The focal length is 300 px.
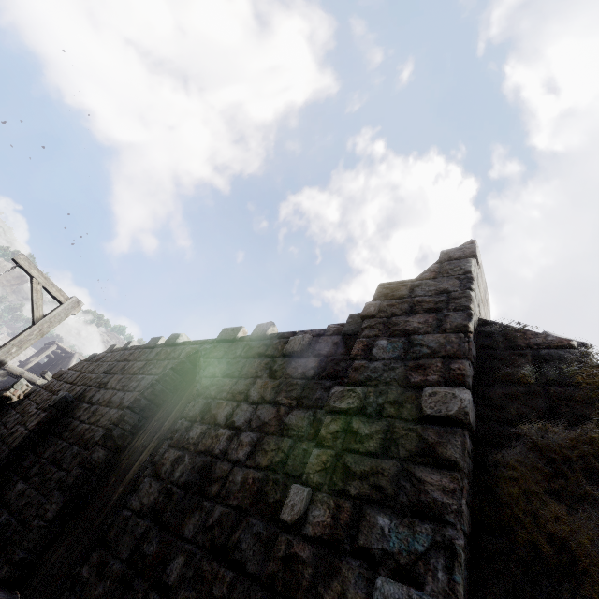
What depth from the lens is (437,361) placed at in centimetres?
299

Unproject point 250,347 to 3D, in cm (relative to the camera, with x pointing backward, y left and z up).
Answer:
(-546, 90, -88)

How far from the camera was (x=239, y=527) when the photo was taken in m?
2.96

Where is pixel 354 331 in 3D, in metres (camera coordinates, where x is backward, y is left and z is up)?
(-4.38, -0.80, -0.47)

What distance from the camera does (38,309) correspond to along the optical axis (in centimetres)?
628

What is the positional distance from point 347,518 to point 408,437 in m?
0.79

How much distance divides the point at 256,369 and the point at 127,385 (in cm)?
383

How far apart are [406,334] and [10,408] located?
12758 millimetres

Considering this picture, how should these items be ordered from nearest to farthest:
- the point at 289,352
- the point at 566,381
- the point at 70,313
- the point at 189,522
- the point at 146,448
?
the point at 566,381
the point at 189,522
the point at 289,352
the point at 146,448
the point at 70,313

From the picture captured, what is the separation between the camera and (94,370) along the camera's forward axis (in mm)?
8773

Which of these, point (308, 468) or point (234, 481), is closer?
point (308, 468)

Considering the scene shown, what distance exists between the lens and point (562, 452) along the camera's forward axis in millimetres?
2176

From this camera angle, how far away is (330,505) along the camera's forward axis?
2.39 m

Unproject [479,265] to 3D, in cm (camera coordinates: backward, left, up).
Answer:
(-415, -250, 47)

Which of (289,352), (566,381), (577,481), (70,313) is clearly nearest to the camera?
(577,481)

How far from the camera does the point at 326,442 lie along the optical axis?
9.37ft

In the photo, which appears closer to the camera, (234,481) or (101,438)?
(234,481)

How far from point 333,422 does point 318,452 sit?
32cm

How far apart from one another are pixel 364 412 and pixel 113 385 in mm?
6724

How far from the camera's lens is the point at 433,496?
212cm

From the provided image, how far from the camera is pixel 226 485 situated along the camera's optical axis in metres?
3.44

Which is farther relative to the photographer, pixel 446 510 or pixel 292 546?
pixel 292 546

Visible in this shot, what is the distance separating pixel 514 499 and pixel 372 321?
7.31ft
